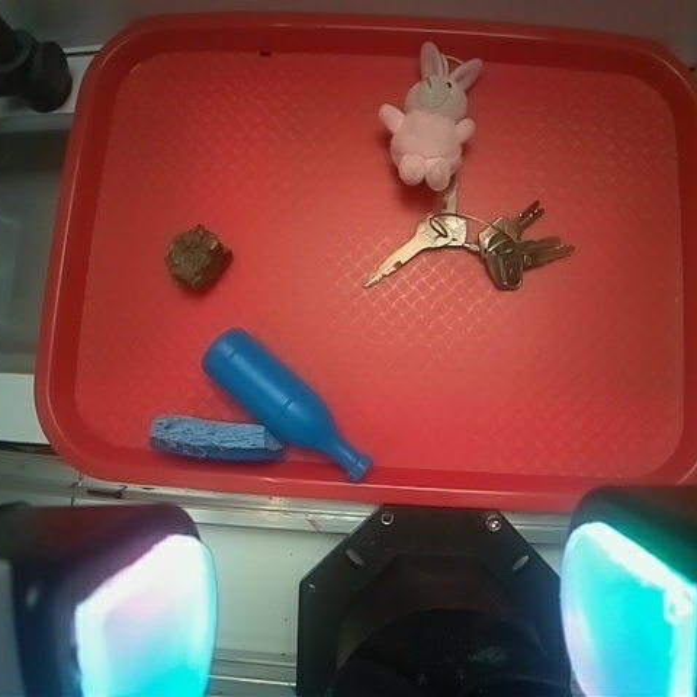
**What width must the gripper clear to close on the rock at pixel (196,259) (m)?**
0.034

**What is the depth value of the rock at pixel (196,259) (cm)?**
28.0

